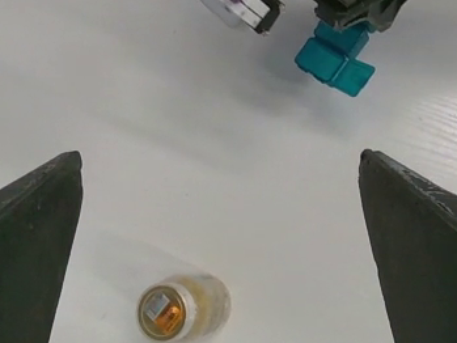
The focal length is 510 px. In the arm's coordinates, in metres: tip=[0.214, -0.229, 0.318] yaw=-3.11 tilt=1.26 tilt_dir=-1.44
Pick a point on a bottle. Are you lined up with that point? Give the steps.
Bottle: at (186, 306)
Going straight down, the gripper lands at: (329, 246)
Gap right in the image ≈ -0.090 m
Gap up in the image ≈ -0.045 m
Image right, in the arm's axes = (cos(yaw), sin(yaw)) = (cos(-3.11), sin(-3.11)) = (-1.000, -0.032)
Image up, in the arm's axes = (-sin(yaw), cos(yaw)) = (0.032, -1.000)
Move = gap right × image right + gap up × image up = -0.090 × (-1.000, -0.032) + (-0.045) × (0.032, -1.000) = (0.089, 0.048) m
Goal = tip + move = (0.214, -0.229) + (0.089, 0.048) = (0.303, -0.181) m
Distance to move = √(0.089² + 0.048²) = 0.101 m
Lined up (within 0.02 m)? 0.101 ≥ 0.02, so no
